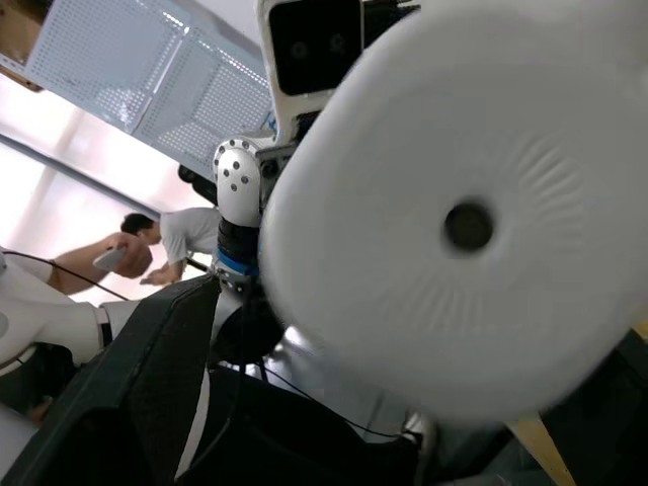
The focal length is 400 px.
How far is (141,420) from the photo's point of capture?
0.061 meters

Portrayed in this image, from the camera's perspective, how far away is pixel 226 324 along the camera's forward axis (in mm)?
361

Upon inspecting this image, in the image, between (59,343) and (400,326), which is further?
(59,343)

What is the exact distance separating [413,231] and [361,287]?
13 millimetres

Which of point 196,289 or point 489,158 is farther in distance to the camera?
point 196,289

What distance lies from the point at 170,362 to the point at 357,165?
1.90 inches

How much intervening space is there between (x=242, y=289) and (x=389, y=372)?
29.4cm

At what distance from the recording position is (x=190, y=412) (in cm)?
8.5

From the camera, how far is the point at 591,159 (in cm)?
6.3

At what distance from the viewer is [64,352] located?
28.4 centimetres

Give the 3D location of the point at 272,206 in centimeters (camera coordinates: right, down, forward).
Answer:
(-0.9, -0.7, 7.1)

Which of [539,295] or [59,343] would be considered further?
[59,343]

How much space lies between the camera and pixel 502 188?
0.064 meters

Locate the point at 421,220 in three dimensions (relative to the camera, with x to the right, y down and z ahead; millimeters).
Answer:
(16, -4, 67)

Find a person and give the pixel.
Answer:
[153,237]

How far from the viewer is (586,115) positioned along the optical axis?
6.3 centimetres

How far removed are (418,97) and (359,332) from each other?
3.9cm

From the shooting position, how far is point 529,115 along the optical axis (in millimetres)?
60
